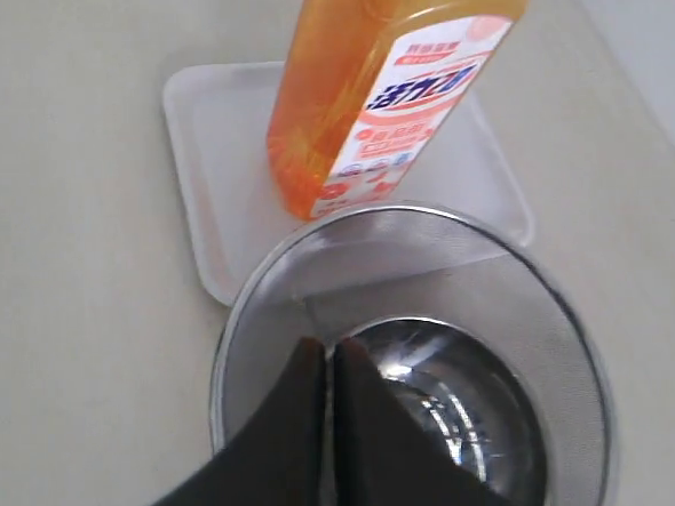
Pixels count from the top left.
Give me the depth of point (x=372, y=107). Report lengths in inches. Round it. The camera sees point (x=372, y=107) at a depth of 11 in.
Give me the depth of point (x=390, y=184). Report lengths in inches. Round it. The camera sees point (x=390, y=184) at a depth of 15 in.
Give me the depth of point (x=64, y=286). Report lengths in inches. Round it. The camera sees point (x=64, y=286) at a depth of 13 in.
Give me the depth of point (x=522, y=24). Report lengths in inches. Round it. The camera sees point (x=522, y=24) at a depth of 22 in.
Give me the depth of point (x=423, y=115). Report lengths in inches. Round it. The camera sees point (x=423, y=115) at a depth of 12 in.
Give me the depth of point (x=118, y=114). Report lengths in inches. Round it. The camera sees point (x=118, y=114) at a depth of 16 in.
